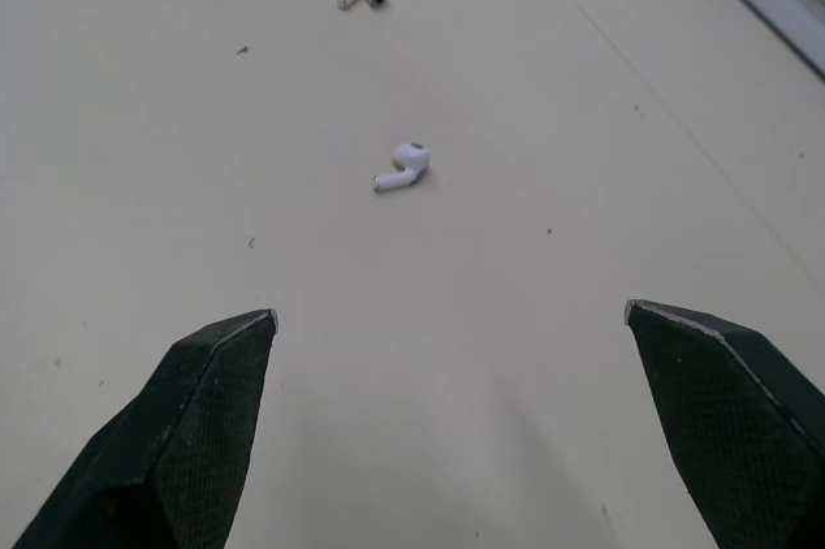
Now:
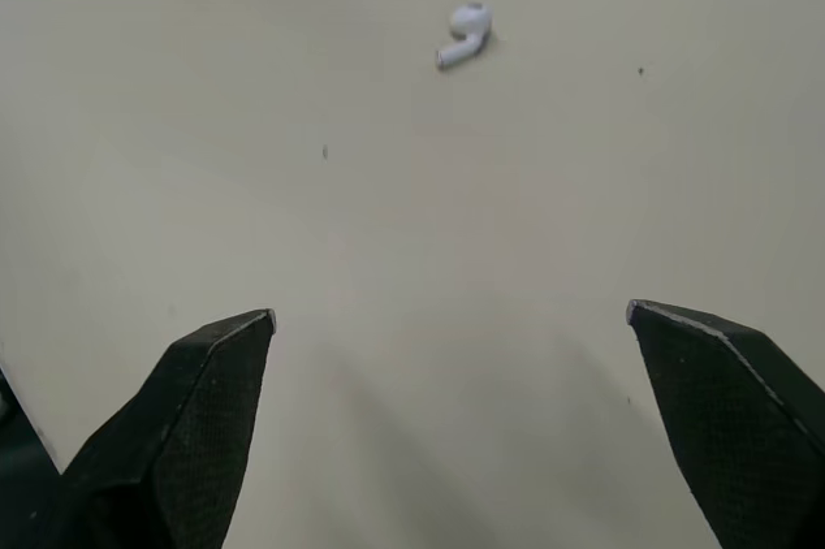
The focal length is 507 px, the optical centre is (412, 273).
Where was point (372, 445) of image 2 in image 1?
hidden
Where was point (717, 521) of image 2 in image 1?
on the gripper
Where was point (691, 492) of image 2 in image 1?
on the gripper
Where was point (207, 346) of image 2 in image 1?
on the gripper
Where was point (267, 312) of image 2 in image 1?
on the gripper
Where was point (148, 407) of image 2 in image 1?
on the gripper
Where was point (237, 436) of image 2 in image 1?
on the gripper
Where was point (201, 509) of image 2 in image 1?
on the gripper
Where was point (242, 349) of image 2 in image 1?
on the gripper
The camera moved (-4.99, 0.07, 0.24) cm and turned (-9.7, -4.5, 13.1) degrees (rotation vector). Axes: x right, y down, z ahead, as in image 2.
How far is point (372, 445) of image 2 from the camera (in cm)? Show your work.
Same point in image 1: hidden, so can't triangulate
Depth ≈ 13.3 cm
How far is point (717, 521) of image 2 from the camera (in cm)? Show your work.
Same point in image 1: it moves with the camera, so can't triangulate
Depth ≈ 7.4 cm
